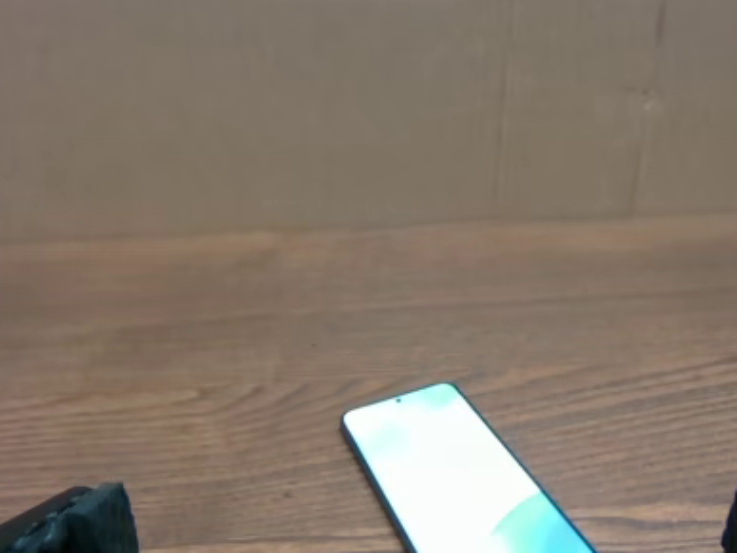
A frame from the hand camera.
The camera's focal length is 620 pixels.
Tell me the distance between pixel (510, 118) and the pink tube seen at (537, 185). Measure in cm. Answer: This image doesn't seem to have a pink tube in it.
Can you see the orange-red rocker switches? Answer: no
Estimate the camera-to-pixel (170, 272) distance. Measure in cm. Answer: From the viewpoint of this photo, pixel (170, 272) is 54.0 centimeters away.
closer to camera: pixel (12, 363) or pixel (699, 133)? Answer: Between pixel (12, 363) and pixel (699, 133), the lens is nearest to pixel (12, 363).
